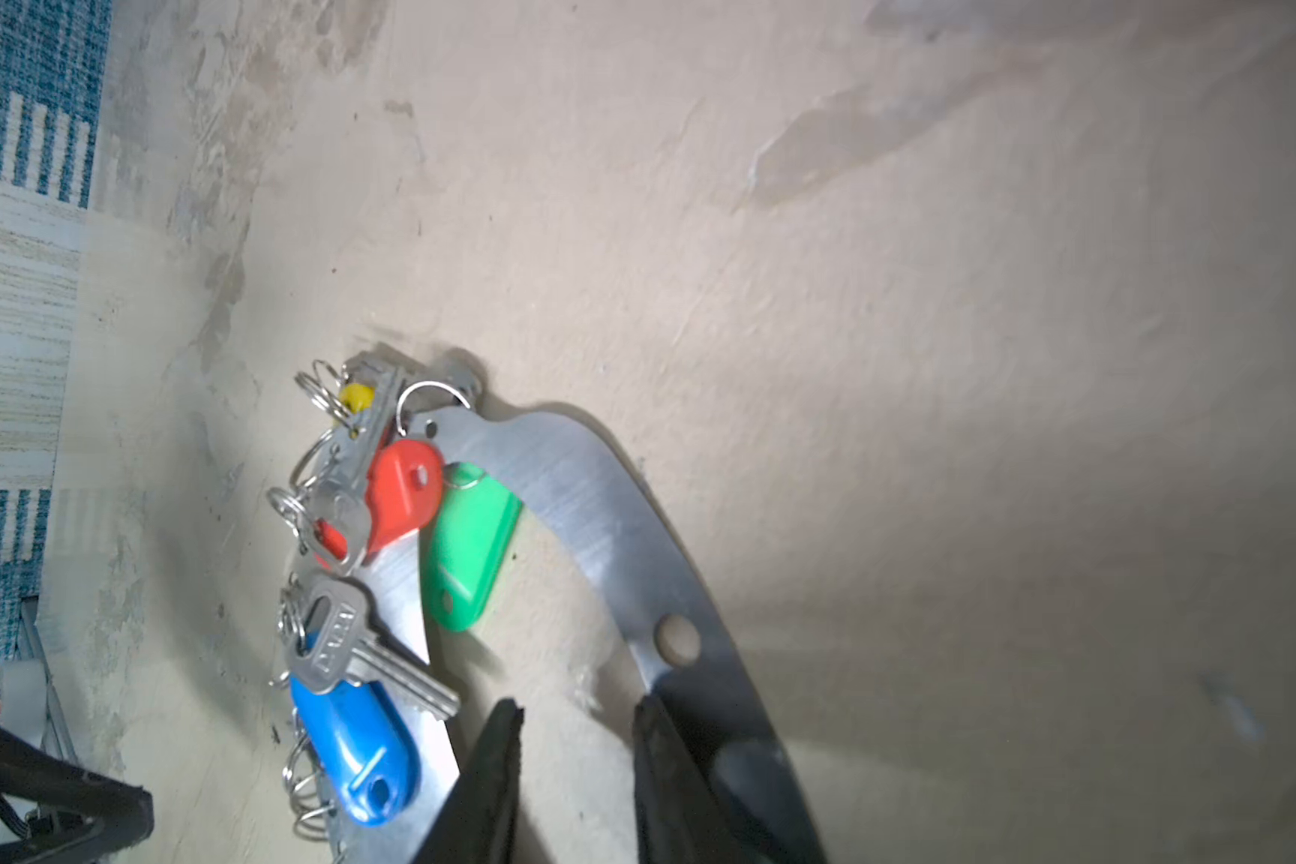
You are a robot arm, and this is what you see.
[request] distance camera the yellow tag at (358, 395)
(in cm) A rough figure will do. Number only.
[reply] 15
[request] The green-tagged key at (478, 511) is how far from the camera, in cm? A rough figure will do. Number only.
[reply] 12
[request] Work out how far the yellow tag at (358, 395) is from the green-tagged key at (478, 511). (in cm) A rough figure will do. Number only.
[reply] 5
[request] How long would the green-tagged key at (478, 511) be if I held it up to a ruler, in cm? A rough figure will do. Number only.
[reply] 4
